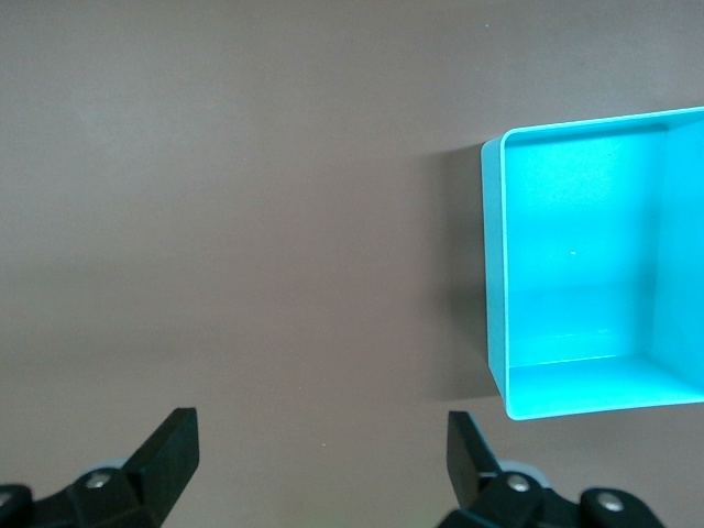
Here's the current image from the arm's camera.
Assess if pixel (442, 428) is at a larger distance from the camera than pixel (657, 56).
yep
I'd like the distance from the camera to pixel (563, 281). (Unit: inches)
~21.5 inches
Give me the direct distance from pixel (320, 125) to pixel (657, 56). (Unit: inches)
~15.5 inches
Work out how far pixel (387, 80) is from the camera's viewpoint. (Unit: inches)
~19.2 inches
